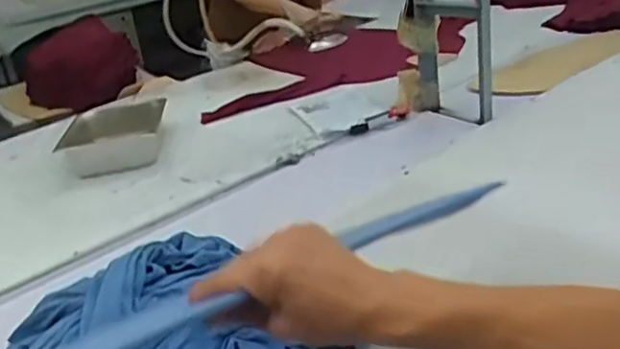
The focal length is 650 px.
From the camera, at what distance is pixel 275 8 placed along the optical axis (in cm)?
238.9

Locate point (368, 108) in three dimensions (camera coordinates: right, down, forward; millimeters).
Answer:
(156, -177, 1760)

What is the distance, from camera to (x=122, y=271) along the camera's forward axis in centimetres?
101.1

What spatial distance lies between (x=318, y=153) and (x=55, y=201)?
0.649 meters

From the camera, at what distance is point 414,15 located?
1611 millimetres

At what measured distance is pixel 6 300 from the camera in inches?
46.21

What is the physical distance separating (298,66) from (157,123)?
1.742ft

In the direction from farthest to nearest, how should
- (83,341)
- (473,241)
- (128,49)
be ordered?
(128,49), (473,241), (83,341)

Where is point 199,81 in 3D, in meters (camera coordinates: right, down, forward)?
(-0.364, -0.307, 2.144)

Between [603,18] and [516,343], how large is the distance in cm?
186.9

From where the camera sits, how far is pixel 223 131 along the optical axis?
1.707 metres

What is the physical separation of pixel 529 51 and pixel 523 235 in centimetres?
115.4

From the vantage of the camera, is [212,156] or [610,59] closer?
[212,156]

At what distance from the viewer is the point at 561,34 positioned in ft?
6.720

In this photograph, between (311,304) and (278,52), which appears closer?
(311,304)

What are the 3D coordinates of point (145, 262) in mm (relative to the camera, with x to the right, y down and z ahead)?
(-262, 140, 1038)

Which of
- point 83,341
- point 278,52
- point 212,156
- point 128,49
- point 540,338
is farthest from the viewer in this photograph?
point 128,49

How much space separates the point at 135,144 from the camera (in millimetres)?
1608

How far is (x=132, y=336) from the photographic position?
0.883 metres

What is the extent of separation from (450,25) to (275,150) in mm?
748

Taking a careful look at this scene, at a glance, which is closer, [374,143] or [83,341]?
[83,341]

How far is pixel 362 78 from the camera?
2042 mm

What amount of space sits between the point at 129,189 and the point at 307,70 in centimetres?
79.1
